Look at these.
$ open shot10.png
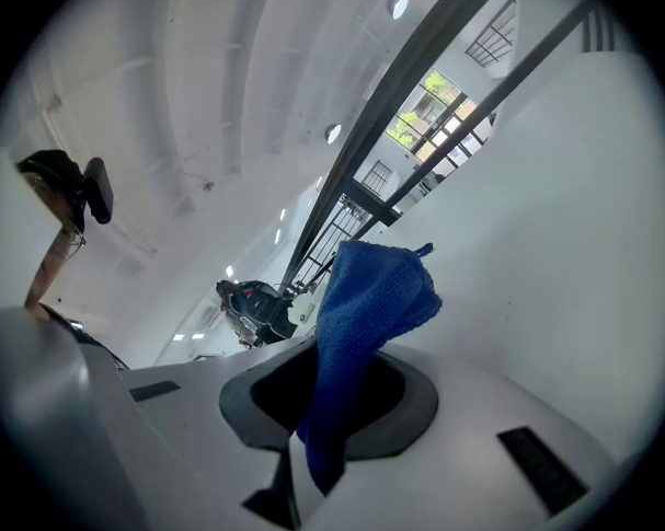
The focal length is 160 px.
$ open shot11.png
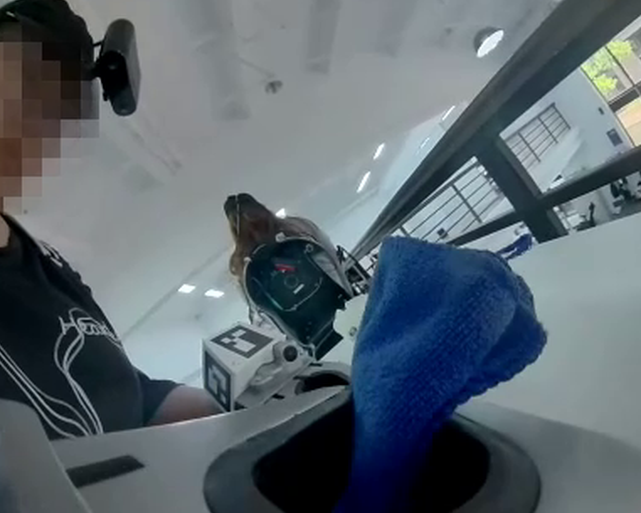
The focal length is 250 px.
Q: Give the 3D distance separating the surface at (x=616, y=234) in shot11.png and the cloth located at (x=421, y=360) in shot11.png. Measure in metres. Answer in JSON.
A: {"value_m": 0.31}
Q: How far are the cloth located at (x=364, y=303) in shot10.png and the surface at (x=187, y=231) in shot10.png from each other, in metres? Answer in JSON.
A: {"value_m": 3.82}
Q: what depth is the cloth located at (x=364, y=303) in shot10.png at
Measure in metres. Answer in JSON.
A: {"value_m": 0.08}
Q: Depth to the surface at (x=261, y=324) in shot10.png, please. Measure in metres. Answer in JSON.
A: {"value_m": 1.14}
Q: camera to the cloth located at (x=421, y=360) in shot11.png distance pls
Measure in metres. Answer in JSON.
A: {"value_m": 0.07}
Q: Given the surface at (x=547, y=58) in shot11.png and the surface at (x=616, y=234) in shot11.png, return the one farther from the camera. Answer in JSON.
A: {"value": "surface at (x=547, y=58) in shot11.png"}
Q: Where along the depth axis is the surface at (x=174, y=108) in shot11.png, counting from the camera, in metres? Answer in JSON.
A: {"value_m": 2.57}
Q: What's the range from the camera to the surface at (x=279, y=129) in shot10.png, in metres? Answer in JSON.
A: {"value_m": 3.11}
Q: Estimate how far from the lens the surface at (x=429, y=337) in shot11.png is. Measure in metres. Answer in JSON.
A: {"value_m": 0.08}
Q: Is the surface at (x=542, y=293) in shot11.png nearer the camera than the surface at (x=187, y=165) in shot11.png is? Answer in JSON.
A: {"value": true}
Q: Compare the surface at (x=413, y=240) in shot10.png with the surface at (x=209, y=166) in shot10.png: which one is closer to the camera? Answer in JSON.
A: {"value": "surface at (x=413, y=240) in shot10.png"}
